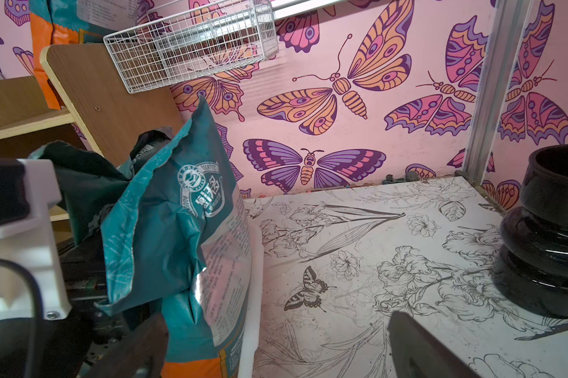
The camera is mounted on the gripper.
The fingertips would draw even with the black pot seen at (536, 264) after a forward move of 15 cm.
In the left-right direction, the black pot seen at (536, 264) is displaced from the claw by 30 cm right.
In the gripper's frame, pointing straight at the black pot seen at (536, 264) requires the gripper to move down.
